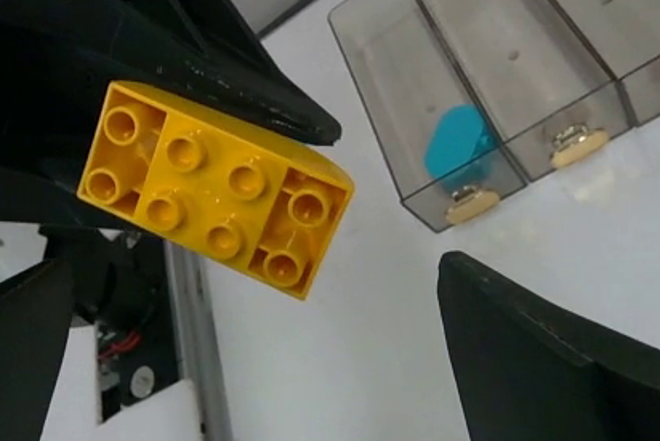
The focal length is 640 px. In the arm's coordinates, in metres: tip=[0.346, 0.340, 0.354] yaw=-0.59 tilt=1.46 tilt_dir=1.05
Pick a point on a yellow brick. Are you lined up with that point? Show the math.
Yellow brick: at (226, 188)
Where the gripper would land if it went straight down: (280, 282)
Offset right in the picture ≈ 0.000 m
Offset up in the picture ≈ 0.017 m
Picture right, in the arm's axes = (cos(yaw), sin(yaw)) = (cos(-0.59), sin(-0.59)) = (0.831, -0.556)
Picture up, in the arm's axes = (-sin(yaw), cos(yaw)) = (0.556, 0.831)
Move = offset right × picture right + offset up × picture up = 0.000 × (0.831, -0.556) + 0.017 × (0.556, 0.831) = (0.009, 0.014) m
Target = tip + move = (0.346, 0.340) + (0.009, 0.014) = (0.355, 0.354) m
Distance to move = √(0.009² + 0.014²) = 0.017 m
Lined up (within 0.02 m)? 0.017 < 0.02, so yes
